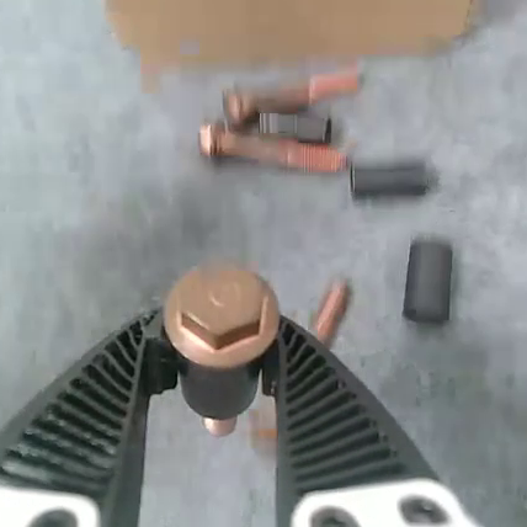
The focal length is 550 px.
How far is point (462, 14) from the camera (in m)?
0.27
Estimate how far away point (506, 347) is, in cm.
23.0
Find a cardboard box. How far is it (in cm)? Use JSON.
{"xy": [229, 0], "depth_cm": 27.5}
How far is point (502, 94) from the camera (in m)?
0.29
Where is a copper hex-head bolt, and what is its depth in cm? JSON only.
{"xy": [218, 139], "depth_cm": 29.2}
